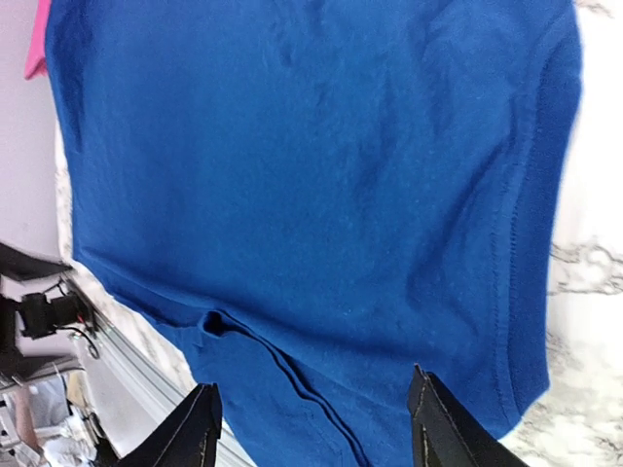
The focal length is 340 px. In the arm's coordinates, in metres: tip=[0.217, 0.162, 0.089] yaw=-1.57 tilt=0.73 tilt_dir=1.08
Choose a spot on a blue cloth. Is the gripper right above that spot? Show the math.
Blue cloth: at (311, 146)
Spot straight below the gripper: (400, 323)
Offset right in the image ≈ -0.050 m
Offset up in the image ≈ 0.084 m
Image right, in the arm's axes = (cos(yaw), sin(yaw)) = (cos(-1.57), sin(-1.57)) = (0.001, -1.000)
Image up, in the arm's axes = (-sin(yaw), cos(yaw)) = (1.000, 0.001)
Move = offset right * image right + offset up * image up = -0.050 * (0.001, -1.000) + 0.084 * (1.000, 0.001) = (0.084, 0.050) m
Target = tip + move = (0.217, 0.162) + (0.084, 0.050) = (0.301, 0.212) m
Distance to move = sqrt(0.084^2 + 0.050^2) = 0.098 m
Lined up (within 0.02 m)? 0.098 >= 0.02, so no
